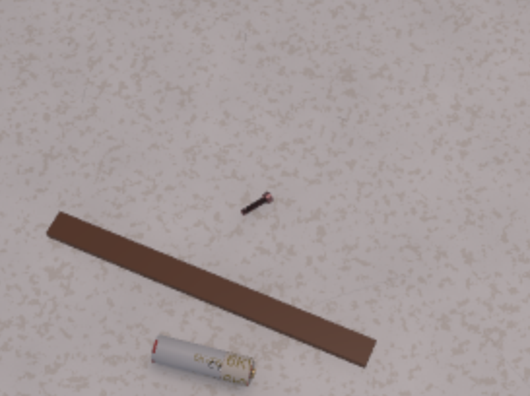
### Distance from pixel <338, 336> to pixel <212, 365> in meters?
0.07

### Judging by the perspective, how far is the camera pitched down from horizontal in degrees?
59

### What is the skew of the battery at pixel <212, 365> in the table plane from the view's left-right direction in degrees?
15

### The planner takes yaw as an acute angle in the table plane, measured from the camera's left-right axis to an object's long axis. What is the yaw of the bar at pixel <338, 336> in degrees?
24

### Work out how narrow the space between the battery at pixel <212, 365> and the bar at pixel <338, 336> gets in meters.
0.02

